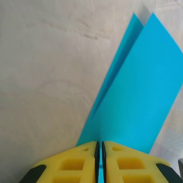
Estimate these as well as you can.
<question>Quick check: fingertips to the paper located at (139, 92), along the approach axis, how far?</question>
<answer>2.9 cm</answer>
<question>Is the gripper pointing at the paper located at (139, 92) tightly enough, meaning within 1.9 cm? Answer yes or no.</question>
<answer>no</answer>
